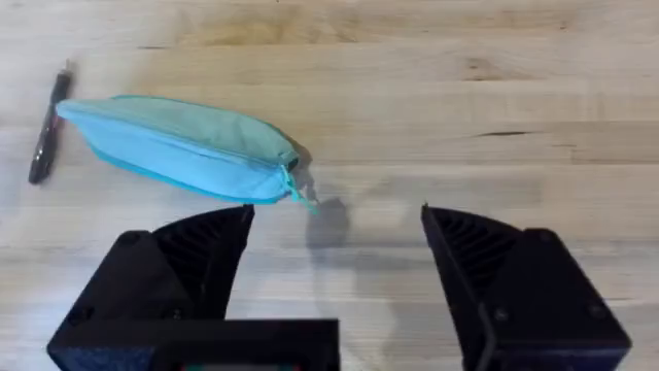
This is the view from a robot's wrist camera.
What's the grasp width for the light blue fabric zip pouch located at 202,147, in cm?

Approx. 8.5cm.

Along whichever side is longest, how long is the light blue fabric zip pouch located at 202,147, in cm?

Approx. 21.6cm.

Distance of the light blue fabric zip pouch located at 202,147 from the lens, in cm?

Approx. 32.4cm.

